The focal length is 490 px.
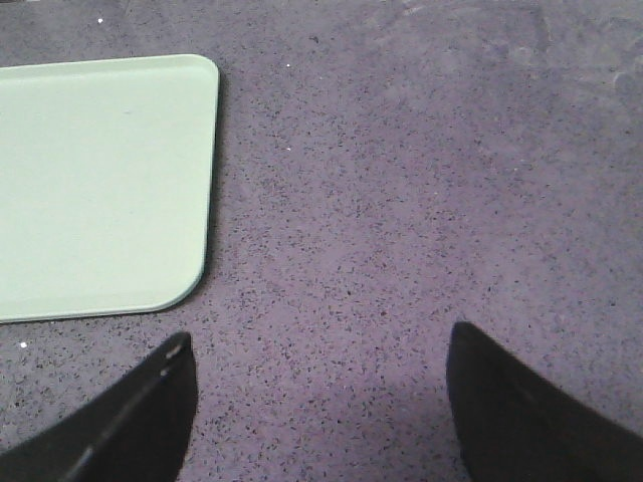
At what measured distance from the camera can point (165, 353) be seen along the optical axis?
3.92 inches

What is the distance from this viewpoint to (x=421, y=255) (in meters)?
0.353

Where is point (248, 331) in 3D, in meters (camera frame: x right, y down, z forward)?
(-0.046, 0.067, 0.326)

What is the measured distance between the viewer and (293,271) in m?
0.350

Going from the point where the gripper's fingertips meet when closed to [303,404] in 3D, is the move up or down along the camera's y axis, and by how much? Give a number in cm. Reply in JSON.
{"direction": "down", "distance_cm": 7.3}

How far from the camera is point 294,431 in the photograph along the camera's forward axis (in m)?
0.290

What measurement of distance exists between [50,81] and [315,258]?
1.070 ft

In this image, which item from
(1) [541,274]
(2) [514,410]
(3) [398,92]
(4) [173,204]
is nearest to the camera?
(2) [514,410]

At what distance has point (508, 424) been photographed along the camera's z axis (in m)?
0.084

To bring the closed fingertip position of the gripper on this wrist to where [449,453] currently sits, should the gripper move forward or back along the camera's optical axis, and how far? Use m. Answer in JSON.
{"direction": "forward", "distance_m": 0.163}

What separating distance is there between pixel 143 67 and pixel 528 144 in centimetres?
36.0

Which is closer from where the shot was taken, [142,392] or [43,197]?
[142,392]

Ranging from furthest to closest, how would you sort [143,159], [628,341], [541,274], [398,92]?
[398,92] → [143,159] → [541,274] → [628,341]

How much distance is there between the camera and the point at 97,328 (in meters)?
0.332

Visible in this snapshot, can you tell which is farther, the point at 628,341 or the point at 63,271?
the point at 63,271

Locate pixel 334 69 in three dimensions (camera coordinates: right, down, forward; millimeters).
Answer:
(15, -153, 474)

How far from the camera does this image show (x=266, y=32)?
1.685 ft

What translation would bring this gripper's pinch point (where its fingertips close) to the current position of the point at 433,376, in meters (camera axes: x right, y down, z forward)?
(0.067, 0.058, 0.187)

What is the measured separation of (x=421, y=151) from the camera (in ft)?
1.343

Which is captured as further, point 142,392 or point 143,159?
point 143,159

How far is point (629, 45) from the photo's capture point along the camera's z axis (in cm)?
47.2

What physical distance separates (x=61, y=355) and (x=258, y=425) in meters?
0.138

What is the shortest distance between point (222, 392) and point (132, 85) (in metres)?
0.310

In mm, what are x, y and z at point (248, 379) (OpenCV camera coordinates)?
(-43, 93, 308)

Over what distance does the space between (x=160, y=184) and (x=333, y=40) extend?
0.232 meters

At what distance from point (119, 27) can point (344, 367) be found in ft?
1.436

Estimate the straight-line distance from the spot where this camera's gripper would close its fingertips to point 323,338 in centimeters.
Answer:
20.8
